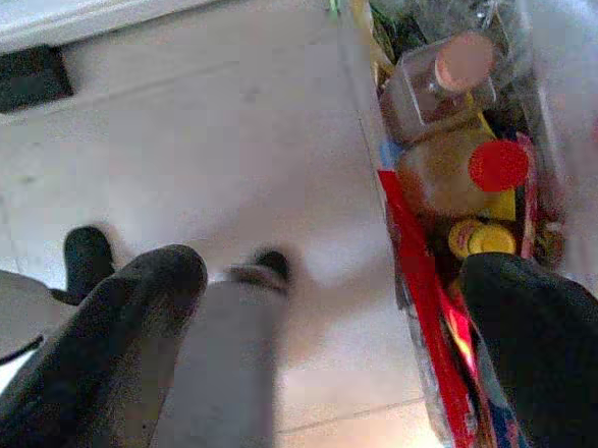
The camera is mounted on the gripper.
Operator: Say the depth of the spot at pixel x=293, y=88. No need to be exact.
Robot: 598 millimetres
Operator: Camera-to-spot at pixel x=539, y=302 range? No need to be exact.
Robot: 73 millimetres
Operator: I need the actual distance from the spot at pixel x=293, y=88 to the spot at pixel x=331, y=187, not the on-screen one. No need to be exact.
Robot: 155 millimetres
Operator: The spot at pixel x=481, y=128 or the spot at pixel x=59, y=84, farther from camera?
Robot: The spot at pixel x=59, y=84
